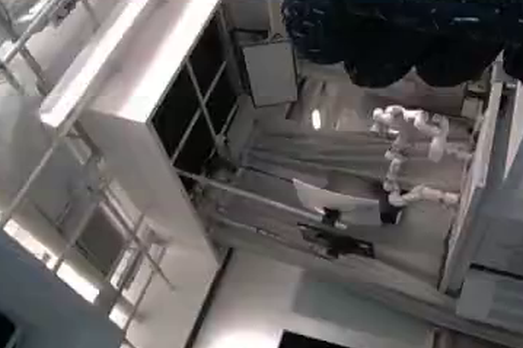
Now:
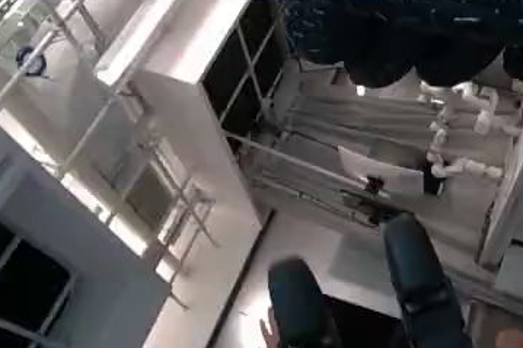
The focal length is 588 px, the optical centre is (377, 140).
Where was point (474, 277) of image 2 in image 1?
[436, 304]
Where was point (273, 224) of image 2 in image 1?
[231, 263]
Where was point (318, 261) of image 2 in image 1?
[278, 297]
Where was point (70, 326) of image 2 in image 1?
out of view
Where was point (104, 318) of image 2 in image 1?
out of view
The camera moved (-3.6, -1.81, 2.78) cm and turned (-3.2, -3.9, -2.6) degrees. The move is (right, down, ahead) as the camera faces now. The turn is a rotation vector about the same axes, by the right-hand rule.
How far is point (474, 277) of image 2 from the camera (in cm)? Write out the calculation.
Match in image 1: (436, 304)
Lens distortion: small
With the camera's turn undone = (436, 304) rotated by (3.2, 3.9, 2.6) degrees = (469, 274)
Parallax in x = 469 - 474 = -5 px, too small to triangulate
Estimated depth ~ 434.5 cm
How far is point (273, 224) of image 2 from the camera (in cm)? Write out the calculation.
Match in image 1: (231, 263)
Lens distortion: small
With the camera's turn undone = (231, 263) rotated by (3.2, 3.9, 2.6) degrees = (270, 222)
Parallax in x = 270 - 273 = -3 px, too small to triangulate
Estimated depth ~ 482.3 cm
